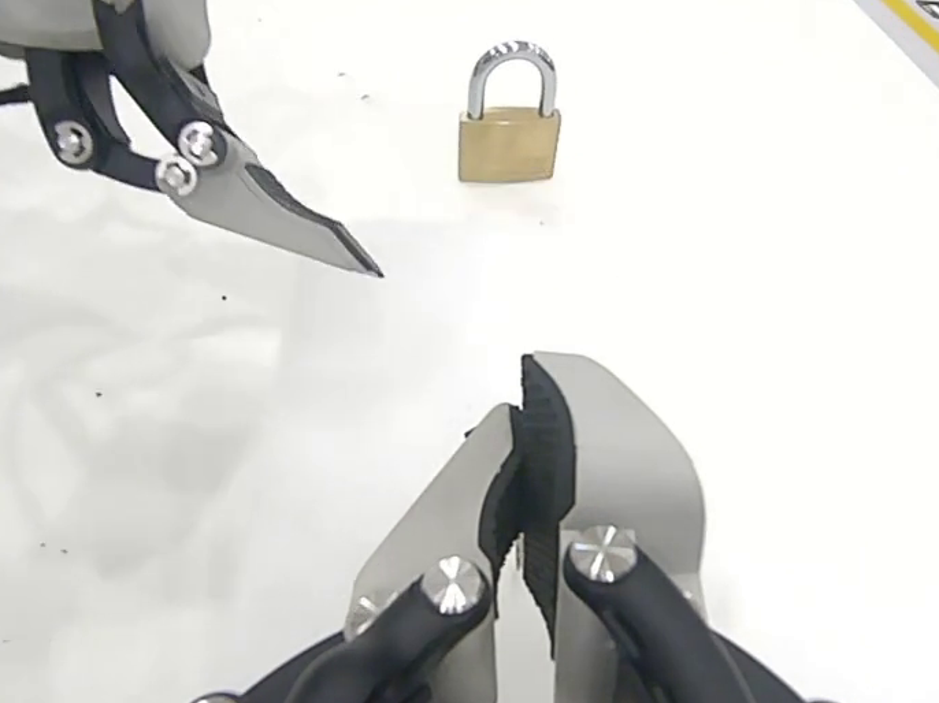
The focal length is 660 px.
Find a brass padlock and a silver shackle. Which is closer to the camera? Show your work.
Brass padlock: pixel (503, 144), depth ≈ 29.2 cm
Silver shackle: pixel (503, 54), depth ≈ 26.2 cm
Comparison: 26.2 < 29.2
Closer to the camera: silver shackle
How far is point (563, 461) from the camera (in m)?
0.101
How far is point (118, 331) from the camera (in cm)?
24.1
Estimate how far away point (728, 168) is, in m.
0.326
